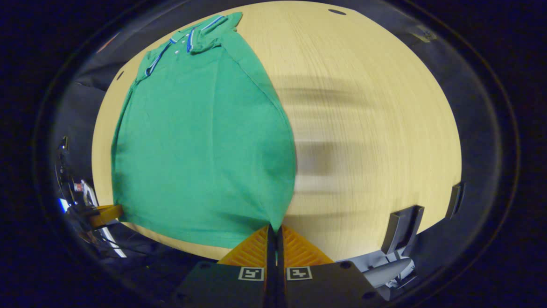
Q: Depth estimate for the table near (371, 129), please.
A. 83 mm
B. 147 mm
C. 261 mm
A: B
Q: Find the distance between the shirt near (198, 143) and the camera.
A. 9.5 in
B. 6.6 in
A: B
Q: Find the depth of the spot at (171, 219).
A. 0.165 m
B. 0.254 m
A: A
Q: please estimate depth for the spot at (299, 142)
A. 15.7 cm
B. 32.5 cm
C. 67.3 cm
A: A
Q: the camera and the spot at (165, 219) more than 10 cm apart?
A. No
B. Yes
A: B
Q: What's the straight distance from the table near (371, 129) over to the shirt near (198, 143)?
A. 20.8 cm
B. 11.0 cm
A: A
